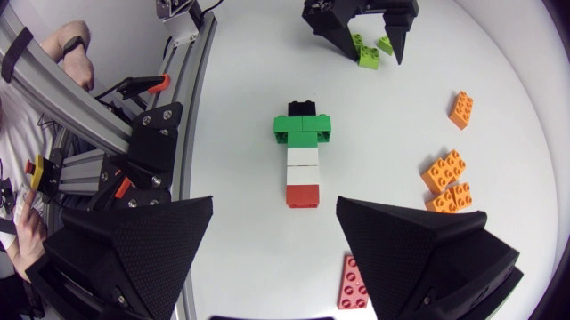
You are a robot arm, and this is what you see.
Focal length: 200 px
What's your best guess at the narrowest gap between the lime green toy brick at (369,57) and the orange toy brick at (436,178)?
16.5 cm
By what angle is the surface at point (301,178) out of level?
1 degree
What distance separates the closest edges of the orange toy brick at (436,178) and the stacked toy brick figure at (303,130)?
12.1 cm
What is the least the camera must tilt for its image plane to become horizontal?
21 degrees
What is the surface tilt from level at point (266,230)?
0 degrees
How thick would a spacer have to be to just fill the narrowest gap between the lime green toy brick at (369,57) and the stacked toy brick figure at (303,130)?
12.1 cm
